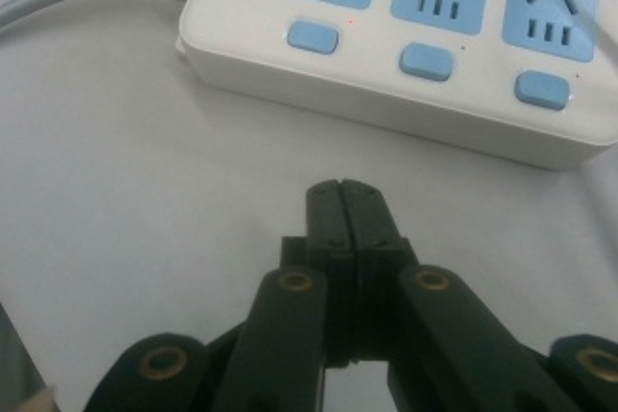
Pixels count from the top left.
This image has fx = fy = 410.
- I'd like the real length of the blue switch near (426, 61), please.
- 1.8 cm.
